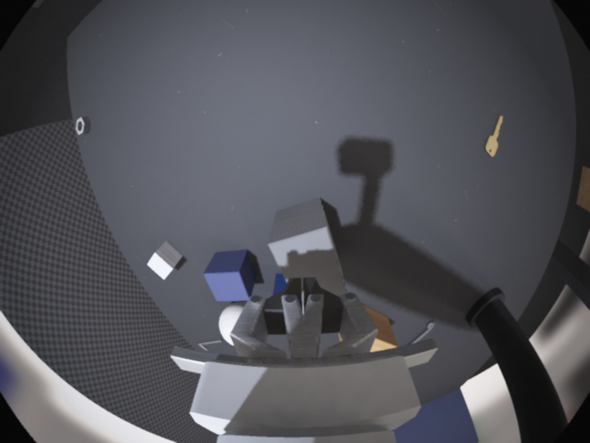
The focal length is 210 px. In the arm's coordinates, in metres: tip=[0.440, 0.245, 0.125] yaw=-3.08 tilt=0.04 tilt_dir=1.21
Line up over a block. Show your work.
Block: at (306, 246)
Where the gripper would land: (302, 251)
Gap right in the image ≈ 0.003 m
Gap up in the image ≈ 0.005 m
Image right, in the arm's axes = (cos(yaw), sin(yaw)) = (cos(-3.08), sin(-3.08)) = (-0.998, -0.062)
Image up, in the arm's axes = (-sin(yaw), cos(yaw)) = (0.062, -0.998)
Move = gap right × image right + gap up × image up = 0.003 × (-0.998, -0.062) + 0.005 × (0.062, -0.998) = (-0.003, -0.005) m
Target = tip + move = (0.440, 0.245) + (-0.003, -0.005) = (0.437, 0.240) m
Distance to move = √((-0.003)² + (-0.005)²) = 0.006 m
Lined up already (within 0.02 m)? 0.006 < 0.02, so yes
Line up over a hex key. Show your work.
Hex key: at (208, 342)
Where the gripper would land: (302, 251)
Gap right in the image ≈ -0.161 m
Gap up in the image ≈ -0.225 m
Image right, in the arm's axes = (cos(yaw), sin(yaw)) = (cos(-3.08), sin(-3.08)) = (-0.998, -0.062)
Image up, in the arm's axes = (-sin(yaw), cos(yaw)) = (0.062, -0.998)
Move = gap right × image right + gap up × image up = -0.161 × (-0.998, -0.062) + (-0.225) × (0.062, -0.998) = (0.147, 0.235) m
Target = tip + move = (0.440, 0.245) + (0.147, 0.235) = (0.587, 0.480) m
Distance to move = √(0.147² + 0.235²) = 0.277 m
Lined up already (within 0.02 m)? 0.277 ≥ 0.02, so no
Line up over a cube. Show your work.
Cube: at (165, 259)
Where the gripper would land: (302, 251)
Gap right in the image ≈ -0.145 m
Gap up in the image ≈ -0.034 m
Image right, in the arm's axes = (cos(yaw), sin(yaw)) = (cos(-3.08), sin(-3.08)) = (-0.998, -0.062)
Image up, in the arm's axes = (-sin(yaw), cos(yaw)) = (0.062, -0.998)
Move = gap right × image right + gap up × image up = -0.145 × (-0.998, -0.062) + (-0.034) × (0.062, -0.998) = (0.143, 0.043) m
Target = tip + move = (0.440, 0.245) + (0.143, 0.043) = (0.583, 0.288) m
Distance to move = √(0.143² + 0.043²) = 0.149 m
Lined up already (within 0.02 m)? 0.149 ≥ 0.02, so no
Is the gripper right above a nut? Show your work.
Nut: at (84, 125)
Where the gripper would land: (302, 251)
Gap right in the image ≈ -0.244 m
Gap up in the image ≈ 0.131 m
Image right, in the arm's axes = (cos(yaw), sin(yaw)) = (cos(-3.08), sin(-3.08)) = (-0.998, -0.062)
Image up, in the arm's axes = (-sin(yaw), cos(yaw)) = (0.062, -0.998)
Move = gap right × image right + gap up × image up = -0.244 × (-0.998, -0.062) + 0.131 × (0.062, -0.998) = (0.252, -0.116) m
Target = tip + move = (0.440, 0.245) + (0.252, -0.116) = (0.692, 0.129) m
Distance to move = √(0.252² + (-0.116)²) = 0.277 m
Lined up (within 0.02 m)? 0.277 ≥ 0.02, so no
